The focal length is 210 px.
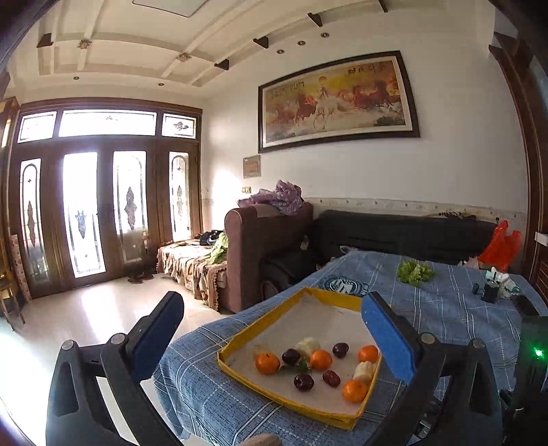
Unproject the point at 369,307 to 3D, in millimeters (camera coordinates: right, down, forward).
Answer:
(49, 39, 95)

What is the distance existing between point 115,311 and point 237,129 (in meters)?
2.771

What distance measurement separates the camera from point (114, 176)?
2.206 meters

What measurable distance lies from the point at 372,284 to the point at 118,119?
3440mm

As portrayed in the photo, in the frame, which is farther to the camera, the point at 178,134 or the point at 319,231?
the point at 178,134

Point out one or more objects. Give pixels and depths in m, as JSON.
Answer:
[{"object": "blue plaid bedspread", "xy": [442, 309], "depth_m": 0.380}]

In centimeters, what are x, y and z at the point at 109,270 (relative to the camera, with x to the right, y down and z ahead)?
(-225.8, 54.1, 222.4)

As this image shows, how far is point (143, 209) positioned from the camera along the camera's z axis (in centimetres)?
261.8

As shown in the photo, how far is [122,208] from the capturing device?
2.361 metres

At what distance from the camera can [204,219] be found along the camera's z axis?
11.516ft

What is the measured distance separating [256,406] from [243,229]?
131.7cm

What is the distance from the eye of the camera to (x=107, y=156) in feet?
6.751

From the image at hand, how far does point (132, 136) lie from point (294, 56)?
8.118 feet

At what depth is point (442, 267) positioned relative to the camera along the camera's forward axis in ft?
2.046

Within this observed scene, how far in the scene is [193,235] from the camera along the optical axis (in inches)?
131.55

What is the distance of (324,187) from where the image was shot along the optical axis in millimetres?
2109

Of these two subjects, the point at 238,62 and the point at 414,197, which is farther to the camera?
the point at 238,62
